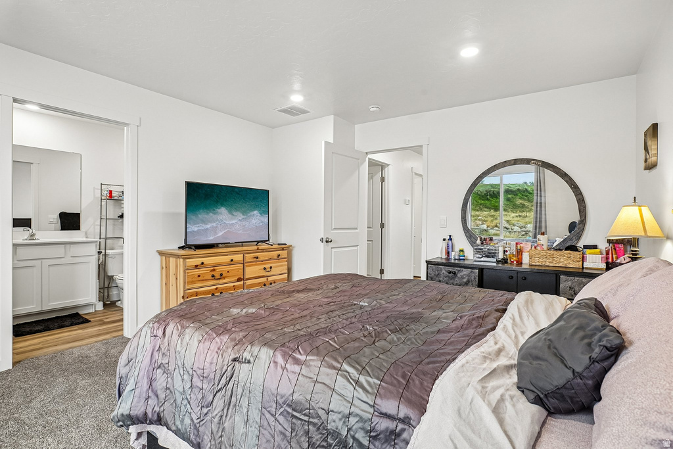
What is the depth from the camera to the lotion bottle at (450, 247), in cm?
356.0
